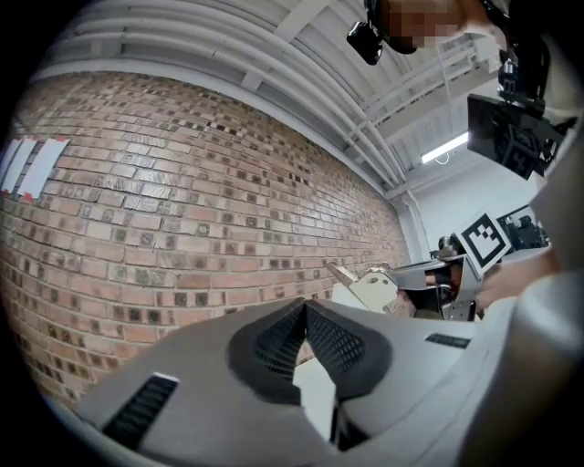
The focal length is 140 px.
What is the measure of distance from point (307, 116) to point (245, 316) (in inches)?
76.95

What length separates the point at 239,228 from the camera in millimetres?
524

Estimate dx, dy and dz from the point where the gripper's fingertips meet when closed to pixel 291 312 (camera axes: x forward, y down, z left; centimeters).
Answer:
(-2.6, 0.2, 1.2)

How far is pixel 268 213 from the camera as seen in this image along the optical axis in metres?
0.632

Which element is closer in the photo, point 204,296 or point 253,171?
point 204,296

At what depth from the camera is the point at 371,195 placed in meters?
1.740

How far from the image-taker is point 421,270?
139 millimetres

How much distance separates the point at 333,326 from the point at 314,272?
65.1 cm

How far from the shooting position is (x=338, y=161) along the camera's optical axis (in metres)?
1.377

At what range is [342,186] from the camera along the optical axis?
1228mm

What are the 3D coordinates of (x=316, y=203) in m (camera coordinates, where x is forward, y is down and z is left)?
(0.884, -0.173, -0.121)

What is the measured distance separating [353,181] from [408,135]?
1388 mm

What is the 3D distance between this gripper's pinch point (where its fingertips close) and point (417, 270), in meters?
0.153

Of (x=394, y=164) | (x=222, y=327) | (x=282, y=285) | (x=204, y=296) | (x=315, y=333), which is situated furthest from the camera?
(x=394, y=164)

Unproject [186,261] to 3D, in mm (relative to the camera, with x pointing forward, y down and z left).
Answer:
(372, 102, 363)

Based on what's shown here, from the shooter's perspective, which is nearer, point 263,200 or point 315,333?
point 315,333

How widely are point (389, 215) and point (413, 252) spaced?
116.6 centimetres

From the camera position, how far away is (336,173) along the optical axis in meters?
1.233

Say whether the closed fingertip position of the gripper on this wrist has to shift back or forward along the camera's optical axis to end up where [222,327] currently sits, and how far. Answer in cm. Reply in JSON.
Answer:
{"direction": "back", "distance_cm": 5.1}

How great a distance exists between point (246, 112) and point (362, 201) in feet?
4.493

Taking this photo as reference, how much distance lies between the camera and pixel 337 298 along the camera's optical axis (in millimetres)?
434

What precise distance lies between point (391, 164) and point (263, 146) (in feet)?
6.553

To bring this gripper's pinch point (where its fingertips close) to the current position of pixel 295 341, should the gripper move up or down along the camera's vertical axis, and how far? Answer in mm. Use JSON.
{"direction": "down", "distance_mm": 29}

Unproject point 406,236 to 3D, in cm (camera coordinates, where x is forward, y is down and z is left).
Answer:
(250.4, 14.0, -234.3)

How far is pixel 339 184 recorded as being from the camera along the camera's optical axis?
1.202 m

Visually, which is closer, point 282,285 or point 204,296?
point 204,296

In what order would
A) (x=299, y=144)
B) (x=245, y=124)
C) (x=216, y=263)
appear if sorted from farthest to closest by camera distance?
(x=299, y=144), (x=245, y=124), (x=216, y=263)
